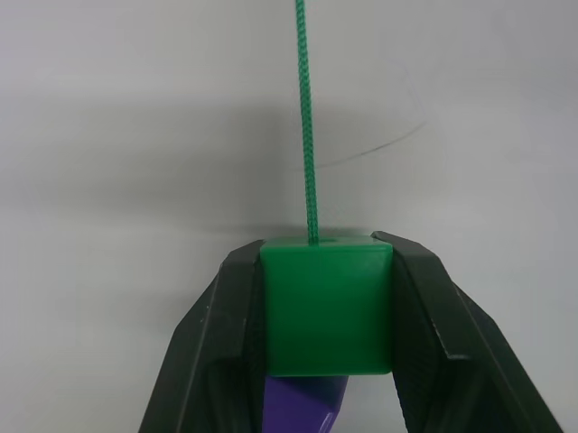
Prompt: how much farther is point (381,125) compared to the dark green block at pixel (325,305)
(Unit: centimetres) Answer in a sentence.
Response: The range offset of point (381,125) beyond the dark green block at pixel (325,305) is 3.2 centimetres.

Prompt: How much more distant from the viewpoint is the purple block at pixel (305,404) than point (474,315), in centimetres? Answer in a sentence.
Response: The offset in depth of the purple block at pixel (305,404) relative to point (474,315) is 2.5 centimetres.

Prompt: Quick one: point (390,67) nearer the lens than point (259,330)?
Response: No

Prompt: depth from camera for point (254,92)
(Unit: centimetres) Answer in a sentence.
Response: From the viewpoint of this photo, point (254,92) is 10.4 centimetres away.

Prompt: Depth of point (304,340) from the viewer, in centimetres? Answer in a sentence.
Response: Point (304,340) sits 7.7 centimetres from the camera.

